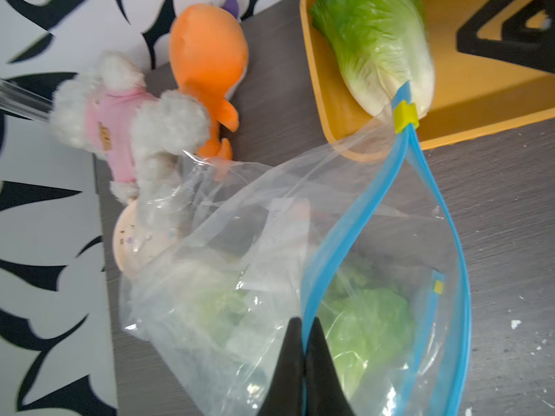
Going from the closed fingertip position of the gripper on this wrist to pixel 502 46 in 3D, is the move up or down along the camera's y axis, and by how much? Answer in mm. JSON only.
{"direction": "up", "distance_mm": 146}

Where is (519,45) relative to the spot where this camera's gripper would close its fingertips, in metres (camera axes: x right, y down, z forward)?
(0.140, -0.141, 0.029)

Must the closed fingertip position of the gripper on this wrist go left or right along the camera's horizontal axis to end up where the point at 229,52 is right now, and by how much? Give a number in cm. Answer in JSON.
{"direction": "left", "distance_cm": 7.2}

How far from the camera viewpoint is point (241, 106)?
0.381 meters

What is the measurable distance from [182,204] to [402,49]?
0.313m

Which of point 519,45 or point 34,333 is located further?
point 34,333

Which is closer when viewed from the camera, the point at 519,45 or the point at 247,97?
the point at 519,45

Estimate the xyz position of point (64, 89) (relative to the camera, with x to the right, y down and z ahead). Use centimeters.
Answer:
(-31.9, -16.9, 38.0)

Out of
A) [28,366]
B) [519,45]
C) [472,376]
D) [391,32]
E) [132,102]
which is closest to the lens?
[519,45]

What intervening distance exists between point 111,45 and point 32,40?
0.325 feet

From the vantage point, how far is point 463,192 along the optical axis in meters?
0.261

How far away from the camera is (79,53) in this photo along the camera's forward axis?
1.361 ft

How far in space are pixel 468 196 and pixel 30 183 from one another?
704 millimetres

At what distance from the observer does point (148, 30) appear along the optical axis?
1.308 feet

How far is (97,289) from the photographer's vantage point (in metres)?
0.513

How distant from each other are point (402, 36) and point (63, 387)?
0.678m

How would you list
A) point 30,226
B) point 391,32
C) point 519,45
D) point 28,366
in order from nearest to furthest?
1. point 519,45
2. point 391,32
3. point 28,366
4. point 30,226

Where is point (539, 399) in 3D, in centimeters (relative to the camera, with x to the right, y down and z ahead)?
(27.2, 18.7, 22.1)

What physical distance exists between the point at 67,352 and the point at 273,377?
0.554 meters

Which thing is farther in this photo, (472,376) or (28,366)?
(28,366)

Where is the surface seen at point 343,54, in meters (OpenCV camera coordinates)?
(0.076, -0.164, 0.251)

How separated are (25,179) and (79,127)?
0.621ft

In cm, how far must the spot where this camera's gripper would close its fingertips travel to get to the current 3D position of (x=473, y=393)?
29.2

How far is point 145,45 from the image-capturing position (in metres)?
0.420

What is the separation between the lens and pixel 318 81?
0.859 feet

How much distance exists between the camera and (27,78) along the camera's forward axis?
43.9 centimetres

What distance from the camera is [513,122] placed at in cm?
19.2
